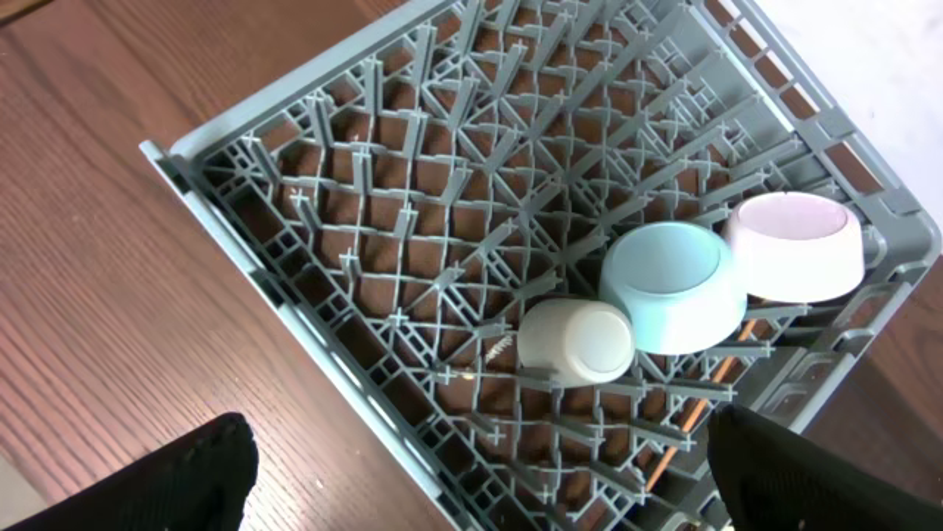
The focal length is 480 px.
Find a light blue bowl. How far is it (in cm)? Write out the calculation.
Pixel: (669, 280)
Opposite edges: (646, 226), (695, 350)
Span in pixels = sqrt((695 - 646)^2 + (350 - 226)^2) = 133 px
True span: about 10.8 cm
Depth = focal length * true span / span in pixels = 480 * 10.8 / 133 = 39.0 cm
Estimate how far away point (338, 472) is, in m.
0.39
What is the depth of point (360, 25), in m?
0.46
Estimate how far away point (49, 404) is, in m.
0.36
